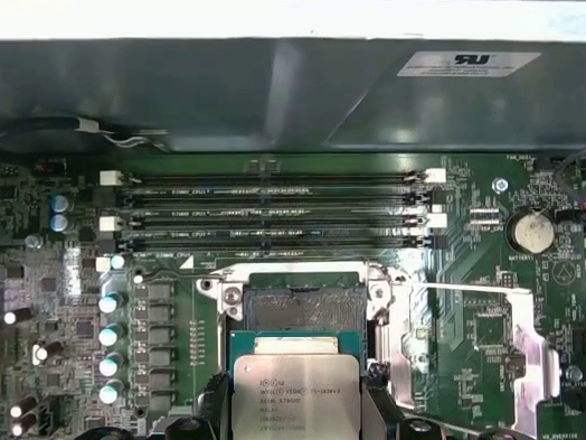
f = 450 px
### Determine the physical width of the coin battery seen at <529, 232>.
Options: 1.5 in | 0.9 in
0.9 in

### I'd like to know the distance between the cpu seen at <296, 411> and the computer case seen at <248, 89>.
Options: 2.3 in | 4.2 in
4.2 in

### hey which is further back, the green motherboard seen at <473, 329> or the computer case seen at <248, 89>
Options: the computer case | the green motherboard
the green motherboard

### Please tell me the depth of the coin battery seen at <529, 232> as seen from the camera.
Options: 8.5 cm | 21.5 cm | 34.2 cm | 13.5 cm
21.5 cm

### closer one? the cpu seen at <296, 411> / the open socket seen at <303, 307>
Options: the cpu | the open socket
the cpu

